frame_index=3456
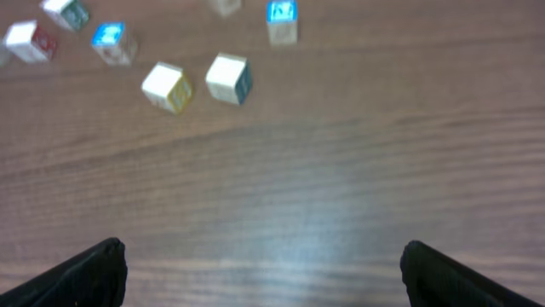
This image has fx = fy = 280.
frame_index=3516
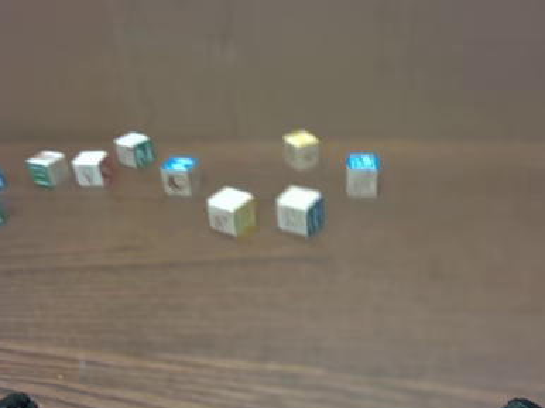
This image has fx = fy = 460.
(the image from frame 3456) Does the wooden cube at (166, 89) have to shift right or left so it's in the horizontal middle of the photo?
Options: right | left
right
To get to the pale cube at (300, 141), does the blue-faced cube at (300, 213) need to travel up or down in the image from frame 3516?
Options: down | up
up
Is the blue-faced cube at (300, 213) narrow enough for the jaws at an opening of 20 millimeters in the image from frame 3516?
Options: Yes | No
No
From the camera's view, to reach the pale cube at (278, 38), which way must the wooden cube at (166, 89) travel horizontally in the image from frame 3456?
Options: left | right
right
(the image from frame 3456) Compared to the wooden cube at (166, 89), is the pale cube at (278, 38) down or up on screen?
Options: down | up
up
